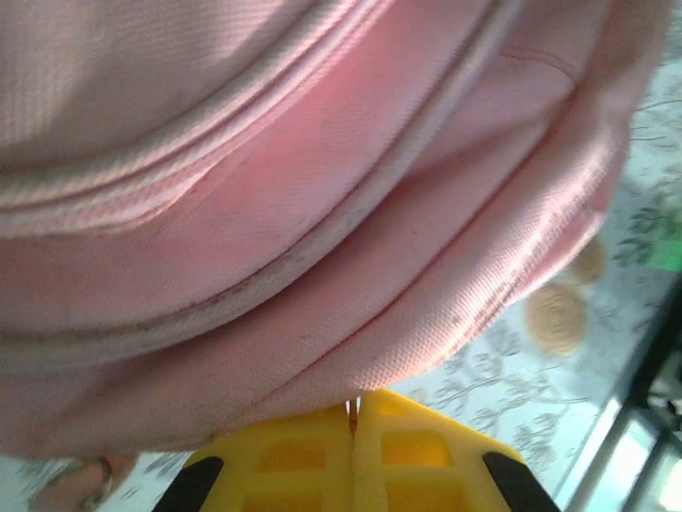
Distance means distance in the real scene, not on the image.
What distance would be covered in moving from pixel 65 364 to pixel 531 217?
0.343ft

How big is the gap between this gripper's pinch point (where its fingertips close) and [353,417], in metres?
0.018

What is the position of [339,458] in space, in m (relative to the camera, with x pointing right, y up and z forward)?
(-0.001, -0.031, 0.064)

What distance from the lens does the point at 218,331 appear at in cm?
9.1

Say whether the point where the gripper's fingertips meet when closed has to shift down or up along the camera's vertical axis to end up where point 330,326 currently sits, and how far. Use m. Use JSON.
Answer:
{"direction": "up", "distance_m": 0.020}

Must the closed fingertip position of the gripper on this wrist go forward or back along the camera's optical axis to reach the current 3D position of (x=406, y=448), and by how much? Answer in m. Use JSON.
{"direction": "back", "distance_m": 0.022}

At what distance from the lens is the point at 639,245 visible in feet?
0.791

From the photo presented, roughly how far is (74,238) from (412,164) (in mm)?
77

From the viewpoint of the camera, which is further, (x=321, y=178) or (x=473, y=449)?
(x=321, y=178)

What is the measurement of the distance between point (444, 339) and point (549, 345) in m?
0.157

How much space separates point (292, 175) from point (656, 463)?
262 mm

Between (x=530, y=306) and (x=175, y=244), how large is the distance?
0.599ft

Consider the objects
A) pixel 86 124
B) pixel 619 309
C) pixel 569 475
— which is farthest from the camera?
pixel 619 309

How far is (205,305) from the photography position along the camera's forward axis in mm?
89

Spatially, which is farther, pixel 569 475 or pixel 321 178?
pixel 569 475

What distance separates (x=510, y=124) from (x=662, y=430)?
226 mm

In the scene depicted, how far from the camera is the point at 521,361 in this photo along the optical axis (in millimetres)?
208

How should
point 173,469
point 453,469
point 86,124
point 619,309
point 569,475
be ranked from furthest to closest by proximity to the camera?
point 619,309
point 569,475
point 173,469
point 86,124
point 453,469

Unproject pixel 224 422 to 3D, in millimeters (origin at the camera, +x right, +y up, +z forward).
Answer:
(-24, -33, 82)

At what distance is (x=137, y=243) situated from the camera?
0.090m

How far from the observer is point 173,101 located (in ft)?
0.276

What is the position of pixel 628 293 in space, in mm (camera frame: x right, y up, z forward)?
(161, -21, 234)

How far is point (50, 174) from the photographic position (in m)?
0.079

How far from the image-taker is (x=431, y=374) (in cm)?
19.2

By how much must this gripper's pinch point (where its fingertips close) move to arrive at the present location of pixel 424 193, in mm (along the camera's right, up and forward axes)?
(17, 49, 4)

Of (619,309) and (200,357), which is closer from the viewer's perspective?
(200,357)

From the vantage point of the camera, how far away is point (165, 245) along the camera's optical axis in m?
0.091
